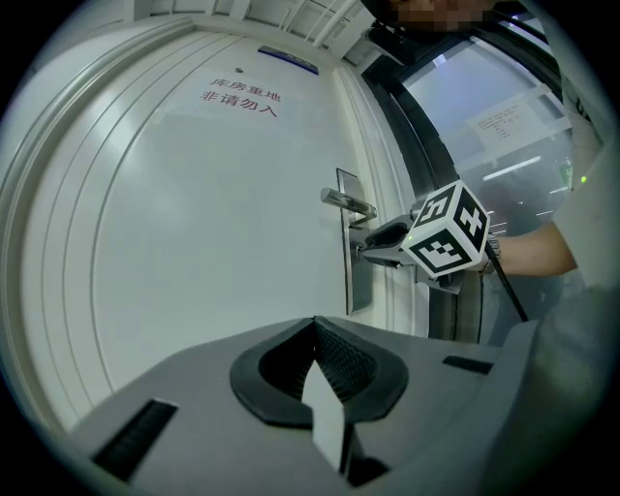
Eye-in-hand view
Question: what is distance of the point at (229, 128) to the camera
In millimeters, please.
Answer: 214 mm

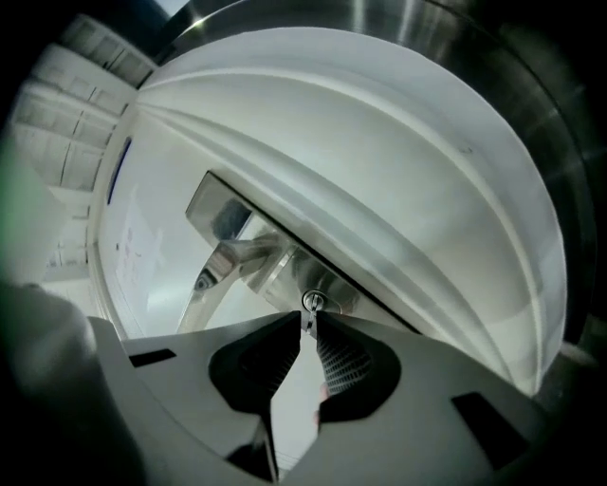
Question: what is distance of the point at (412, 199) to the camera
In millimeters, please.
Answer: 75 mm

